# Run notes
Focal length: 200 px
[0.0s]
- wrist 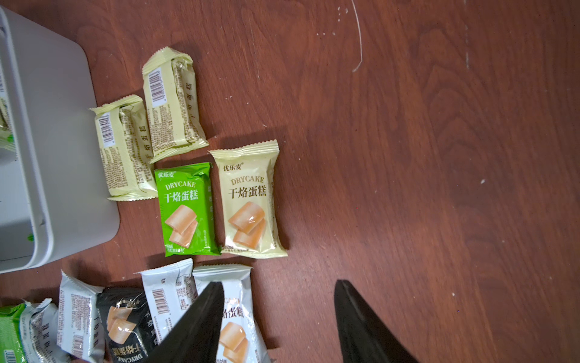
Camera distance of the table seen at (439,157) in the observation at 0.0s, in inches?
5.6in
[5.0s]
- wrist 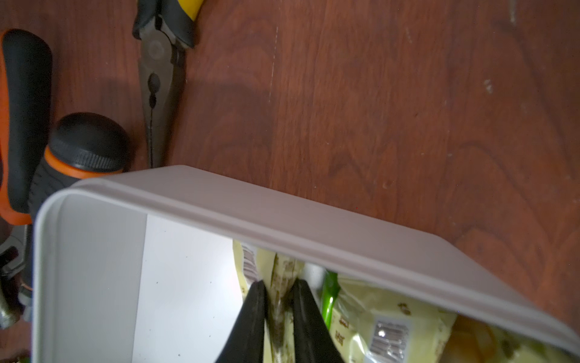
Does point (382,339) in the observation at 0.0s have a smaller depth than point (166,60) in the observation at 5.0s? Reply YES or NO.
YES
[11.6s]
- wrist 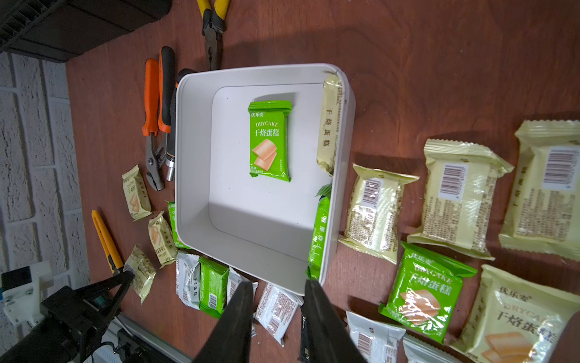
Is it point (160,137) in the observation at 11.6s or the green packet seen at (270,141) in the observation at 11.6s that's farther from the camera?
point (160,137) in the observation at 11.6s
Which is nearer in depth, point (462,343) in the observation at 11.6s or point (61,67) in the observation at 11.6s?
point (462,343) in the observation at 11.6s
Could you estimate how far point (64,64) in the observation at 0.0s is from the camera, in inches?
6.8in
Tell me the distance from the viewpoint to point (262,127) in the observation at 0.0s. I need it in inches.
6.5in
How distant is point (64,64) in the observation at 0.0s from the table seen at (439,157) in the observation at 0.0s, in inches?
12.1in
